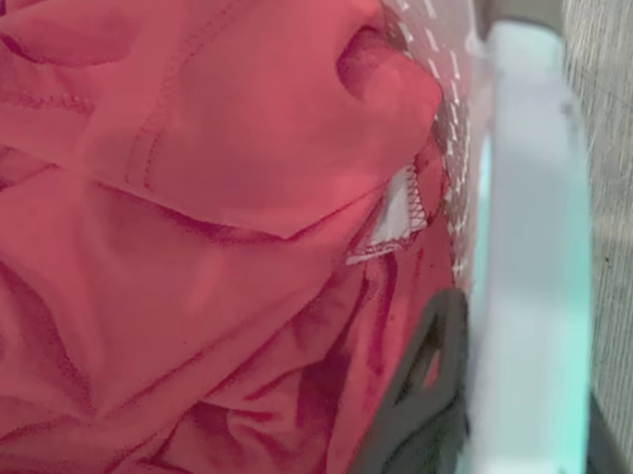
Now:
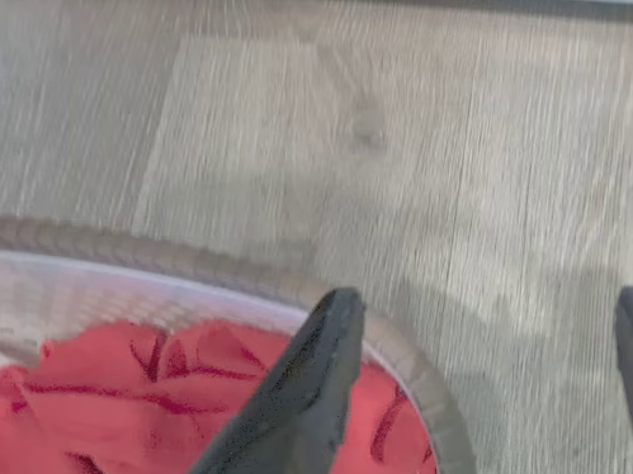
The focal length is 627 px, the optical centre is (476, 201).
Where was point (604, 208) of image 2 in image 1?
out of view
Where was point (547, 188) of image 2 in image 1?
out of view
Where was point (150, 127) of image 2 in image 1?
out of view
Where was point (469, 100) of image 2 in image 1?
out of view
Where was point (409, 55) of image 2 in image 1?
out of view
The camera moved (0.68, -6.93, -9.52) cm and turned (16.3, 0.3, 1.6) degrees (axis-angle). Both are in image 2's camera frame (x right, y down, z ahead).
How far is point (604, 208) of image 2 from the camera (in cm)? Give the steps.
Match in image 1: out of view, so can't triangulate
Depth ≈ 34.0 cm
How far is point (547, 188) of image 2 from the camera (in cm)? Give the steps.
Match in image 1: out of view, so can't triangulate
Depth ≈ 34.4 cm
